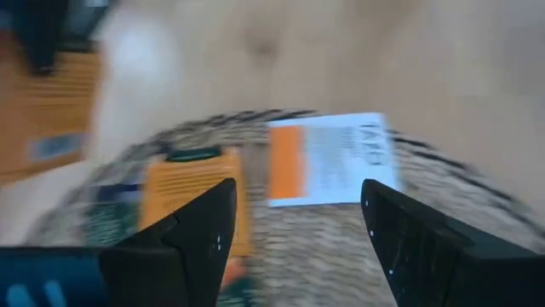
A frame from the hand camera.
> Sideways adjustment for the white sachet?
Right 3.0 cm
> what is distance of the white sachet to the camera
18.7 cm
